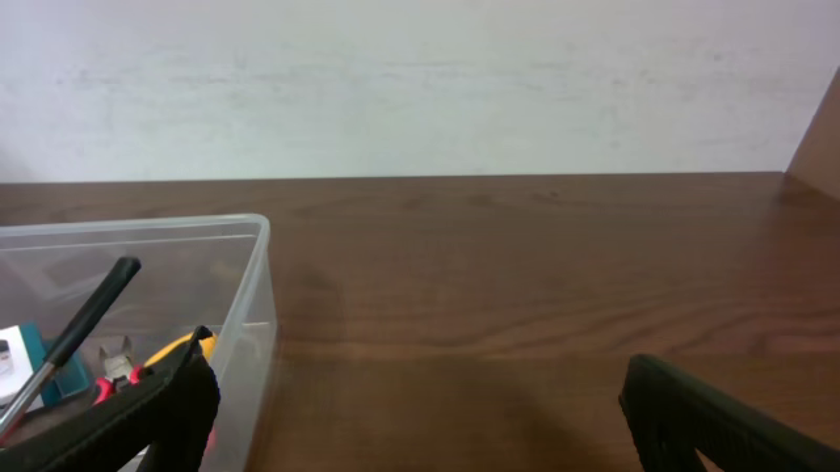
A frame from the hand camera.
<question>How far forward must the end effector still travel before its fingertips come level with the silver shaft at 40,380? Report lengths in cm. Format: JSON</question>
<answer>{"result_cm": 12.9}</answer>
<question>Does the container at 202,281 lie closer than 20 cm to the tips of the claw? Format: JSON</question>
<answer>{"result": false}</answer>
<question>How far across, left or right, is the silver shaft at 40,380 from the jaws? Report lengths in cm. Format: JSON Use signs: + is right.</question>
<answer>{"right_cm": -23.7}</answer>
